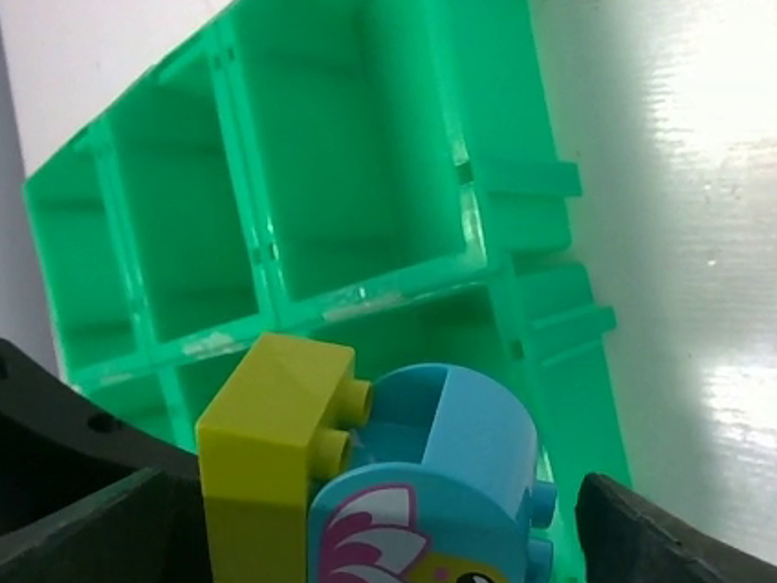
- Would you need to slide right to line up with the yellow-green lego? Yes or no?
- no
